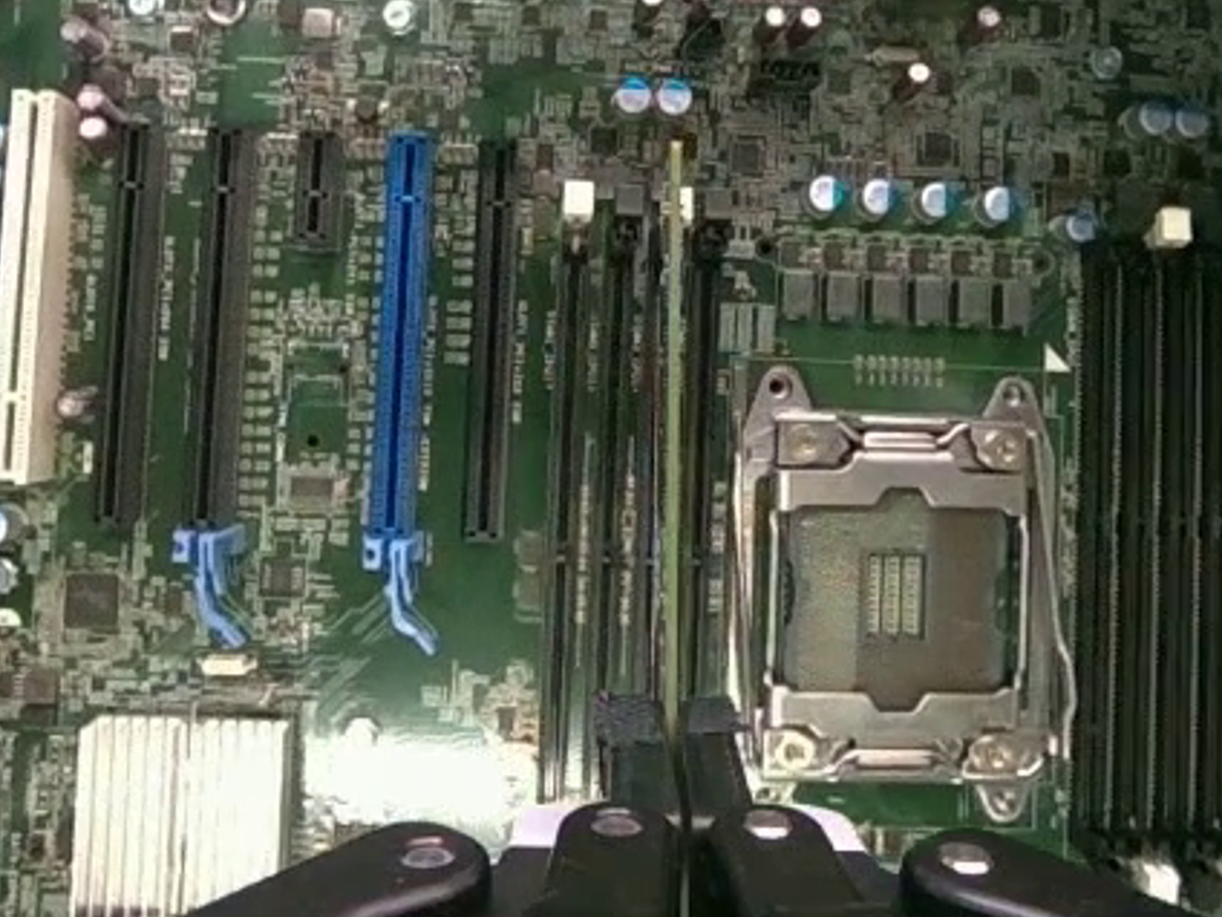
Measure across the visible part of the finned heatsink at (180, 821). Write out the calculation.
True size ~ 4.6 cm
Edges: (73, 821), (289, 821)
Size in the image = 289 - 73 = 216 px
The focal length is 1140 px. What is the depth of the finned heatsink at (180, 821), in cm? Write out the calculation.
Depth = focal length * true size / size in the image = 1140 * 4.6 / 216 = 24.3 cm
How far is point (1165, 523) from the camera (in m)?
0.264
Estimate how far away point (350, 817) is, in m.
0.253
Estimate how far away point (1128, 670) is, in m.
0.262
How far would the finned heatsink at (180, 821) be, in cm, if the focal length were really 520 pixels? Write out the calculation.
Depth = focal length * true size / size in the image = 520 * 4.6 / 216 = 11.1 cm
